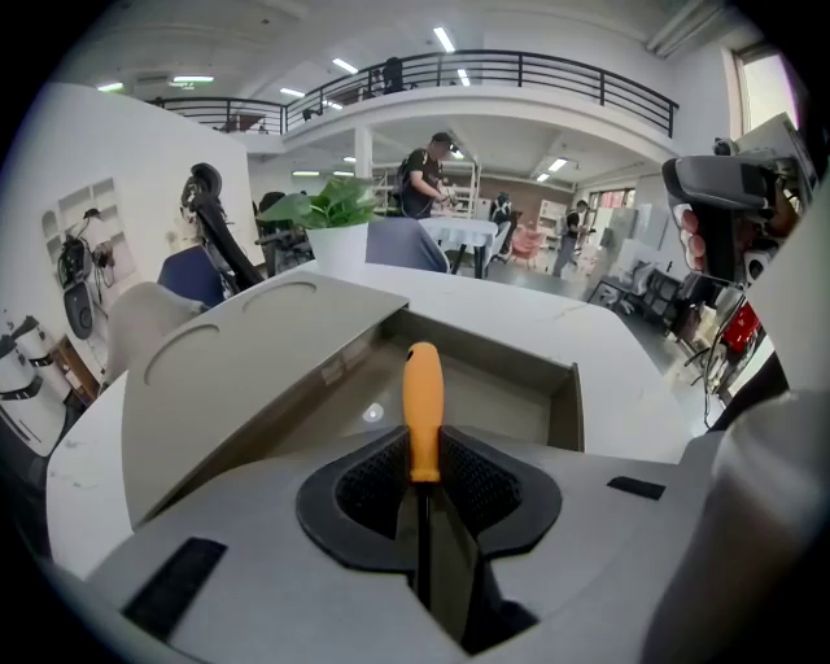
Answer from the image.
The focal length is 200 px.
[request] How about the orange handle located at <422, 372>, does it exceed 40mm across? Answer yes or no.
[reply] no
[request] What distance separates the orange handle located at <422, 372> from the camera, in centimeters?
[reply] 10.7cm
